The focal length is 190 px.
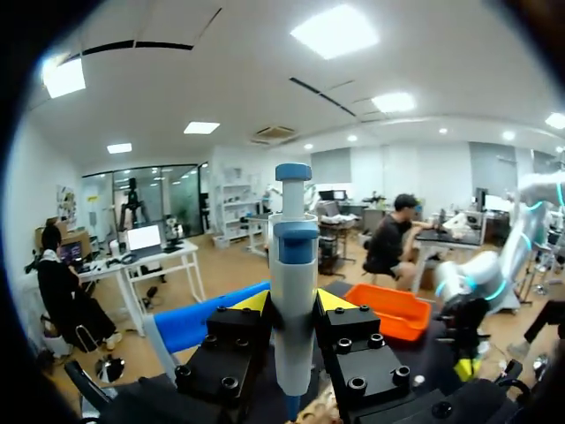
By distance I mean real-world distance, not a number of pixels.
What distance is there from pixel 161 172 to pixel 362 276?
5728 millimetres

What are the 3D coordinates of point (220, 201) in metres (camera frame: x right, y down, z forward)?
(-1.786, -0.485, 4.448)

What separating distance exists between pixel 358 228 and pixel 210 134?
4.584m

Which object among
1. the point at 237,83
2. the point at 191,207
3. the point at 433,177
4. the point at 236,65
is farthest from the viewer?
the point at 191,207

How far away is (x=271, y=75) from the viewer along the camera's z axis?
176.3cm

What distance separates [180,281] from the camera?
240.4cm

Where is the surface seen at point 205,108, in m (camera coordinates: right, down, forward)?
(-1.368, -1.791, 2.347)

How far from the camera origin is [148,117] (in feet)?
6.764

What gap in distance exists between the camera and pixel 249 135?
4.085 metres

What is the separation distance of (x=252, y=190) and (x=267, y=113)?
251.5 centimetres

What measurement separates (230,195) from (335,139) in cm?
311.3

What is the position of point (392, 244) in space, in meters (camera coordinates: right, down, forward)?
(0.907, 0.207, 1.511)

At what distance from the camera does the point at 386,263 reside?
154.9cm

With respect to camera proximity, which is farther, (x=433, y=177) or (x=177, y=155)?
(x=177, y=155)

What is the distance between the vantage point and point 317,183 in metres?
6.458

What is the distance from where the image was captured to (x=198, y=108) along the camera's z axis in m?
2.294

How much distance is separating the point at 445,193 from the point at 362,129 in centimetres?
274.2

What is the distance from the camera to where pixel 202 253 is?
12.239ft

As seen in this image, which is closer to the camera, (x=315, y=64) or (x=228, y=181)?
(x=315, y=64)

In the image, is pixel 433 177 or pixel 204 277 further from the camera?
pixel 433 177

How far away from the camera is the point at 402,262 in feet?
4.699

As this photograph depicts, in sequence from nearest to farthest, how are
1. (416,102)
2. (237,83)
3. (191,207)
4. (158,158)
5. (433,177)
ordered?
(237,83) → (416,102) → (433,177) → (158,158) → (191,207)

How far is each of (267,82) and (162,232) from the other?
4.747 m
